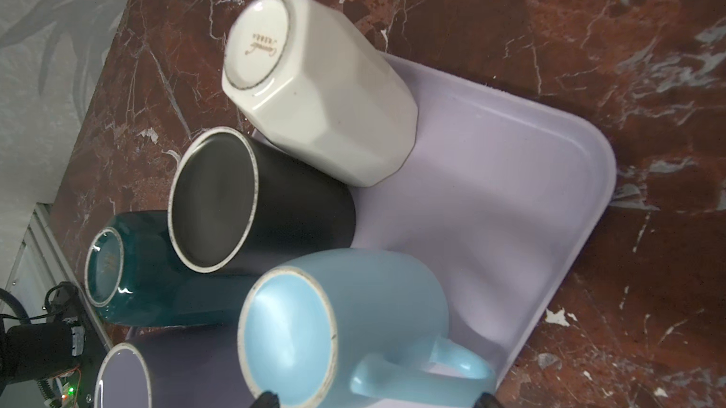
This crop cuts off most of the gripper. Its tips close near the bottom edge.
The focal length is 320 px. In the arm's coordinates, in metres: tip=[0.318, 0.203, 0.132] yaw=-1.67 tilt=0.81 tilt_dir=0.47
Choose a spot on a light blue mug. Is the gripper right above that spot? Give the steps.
Light blue mug: at (345, 331)
Spot straight below the gripper: (450, 352)
Error right in the image ≈ -0.022 m
Error up in the image ≈ 0.016 m
Image right, in the arm's axes = (cos(yaw), sin(yaw)) = (cos(-1.67), sin(-1.67)) = (-0.099, -0.995)
Image up, in the arm's axes = (-sin(yaw), cos(yaw)) = (0.995, -0.099)
Move = error right · image right + error up · image up = -0.022 · (-0.099, -0.995) + 0.016 · (0.995, -0.099) = (0.018, 0.020) m
Target = tip + move = (0.318, 0.203) + (0.018, 0.020) = (0.336, 0.223) m
Length of the move = √(0.018² + 0.020²) = 0.027 m
Lined up (within 0.02 m)? 0.027 ≥ 0.02, so no
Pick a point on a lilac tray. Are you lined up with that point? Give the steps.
Lilac tray: at (494, 183)
Spot straight below the gripper: (450, 352)
Error right in the image ≈ 0.025 m
Error up in the image ≈ 0.092 m
Image right, in the arm's axes = (cos(yaw), sin(yaw)) = (cos(-1.67), sin(-1.67)) = (-0.099, -0.995)
Image up, in the arm's axes = (-sin(yaw), cos(yaw)) = (0.995, -0.099)
Move = error right · image right + error up · image up = 0.025 · (-0.099, -0.995) + 0.092 · (0.995, -0.099) = (0.089, -0.034) m
Target = tip + move = (0.318, 0.203) + (0.089, -0.034) = (0.407, 0.169) m
Length of the move = √(0.089² + (-0.034)²) = 0.095 m
Lined up (within 0.02 m)? 0.095 ≥ 0.02, so no
